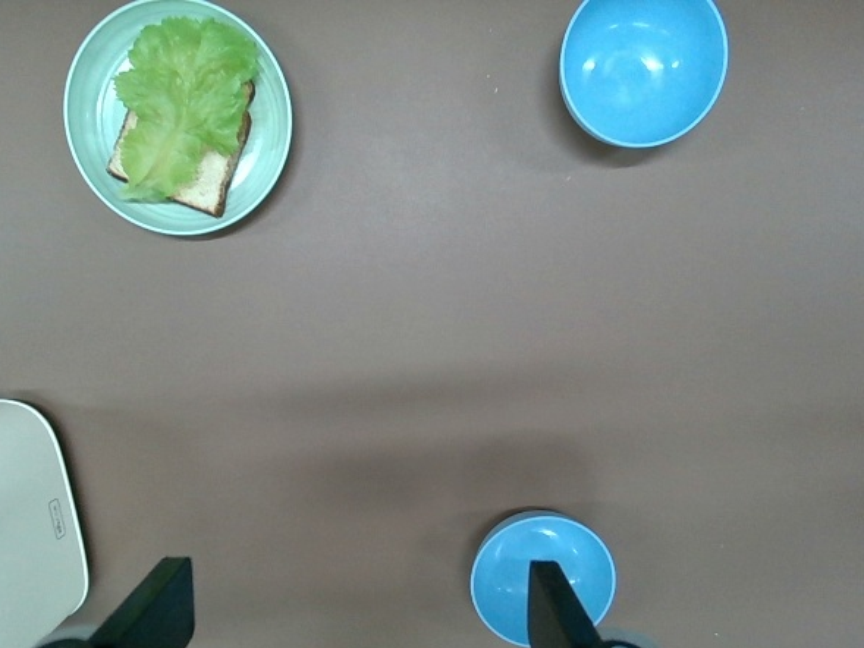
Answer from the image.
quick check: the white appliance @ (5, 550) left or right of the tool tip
left
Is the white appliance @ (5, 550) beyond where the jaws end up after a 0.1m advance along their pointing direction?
yes
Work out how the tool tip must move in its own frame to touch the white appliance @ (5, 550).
left 0.311m / down 0.120m / forward 0.285m
